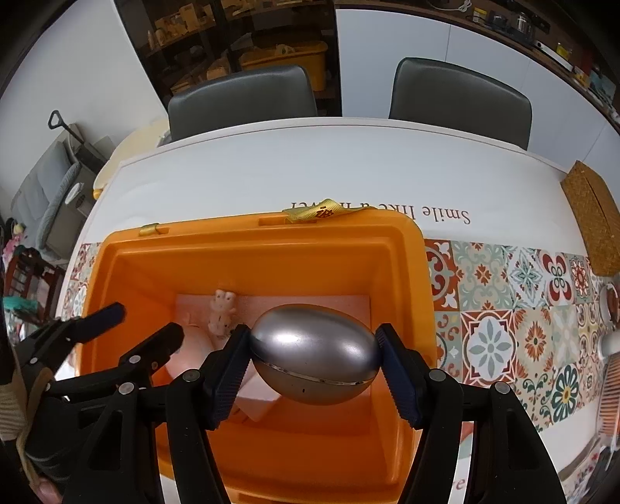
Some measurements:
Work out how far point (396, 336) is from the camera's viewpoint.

It's about 0.10 m away.

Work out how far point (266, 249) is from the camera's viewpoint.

It's about 0.17 m away.

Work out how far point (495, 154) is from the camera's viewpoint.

It's about 0.36 m away.

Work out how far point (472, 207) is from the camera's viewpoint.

It's about 0.31 m away.

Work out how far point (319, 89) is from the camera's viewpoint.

It's about 0.86 m away.

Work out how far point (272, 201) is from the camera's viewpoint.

It's about 0.35 m away.

